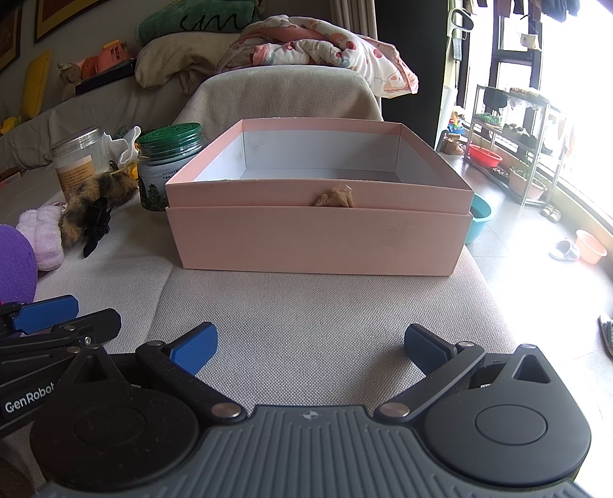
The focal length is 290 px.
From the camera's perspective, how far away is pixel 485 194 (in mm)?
1695

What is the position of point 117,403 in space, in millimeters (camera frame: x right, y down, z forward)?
(-45, 34, 49)

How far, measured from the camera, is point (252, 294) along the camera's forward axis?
17.9cm

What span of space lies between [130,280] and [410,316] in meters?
0.200

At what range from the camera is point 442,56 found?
28.49 inches

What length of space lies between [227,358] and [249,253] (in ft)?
0.233

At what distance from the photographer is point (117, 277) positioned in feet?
0.620

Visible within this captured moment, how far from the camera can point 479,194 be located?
5.573 ft

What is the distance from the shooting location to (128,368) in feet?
0.240

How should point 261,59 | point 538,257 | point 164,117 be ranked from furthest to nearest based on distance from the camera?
point 538,257, point 164,117, point 261,59

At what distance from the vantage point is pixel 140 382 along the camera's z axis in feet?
0.243

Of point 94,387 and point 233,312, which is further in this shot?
point 233,312

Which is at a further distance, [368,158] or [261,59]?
[261,59]

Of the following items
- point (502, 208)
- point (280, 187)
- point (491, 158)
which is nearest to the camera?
point (280, 187)

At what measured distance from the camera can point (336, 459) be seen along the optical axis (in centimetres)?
4.3

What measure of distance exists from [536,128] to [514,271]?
59.57 inches

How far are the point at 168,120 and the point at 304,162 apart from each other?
860 mm

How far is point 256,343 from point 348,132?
0.266 meters

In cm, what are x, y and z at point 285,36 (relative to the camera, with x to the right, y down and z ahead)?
(-5.5, -48.0, 47.5)

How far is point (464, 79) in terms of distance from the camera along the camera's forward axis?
249.5 cm

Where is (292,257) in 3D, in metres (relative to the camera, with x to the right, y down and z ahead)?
(-0.012, -0.002, 0.185)

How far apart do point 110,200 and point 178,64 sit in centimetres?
81.7

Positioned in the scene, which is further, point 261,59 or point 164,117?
point 164,117
